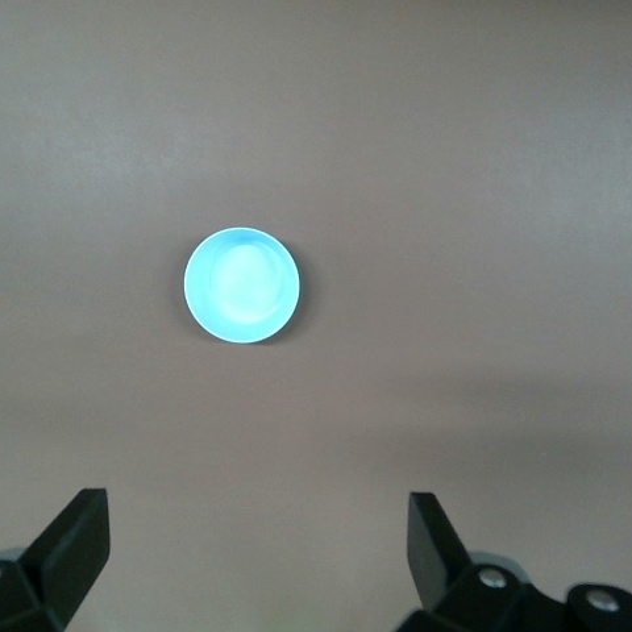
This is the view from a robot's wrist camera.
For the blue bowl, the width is 125 millimetres.
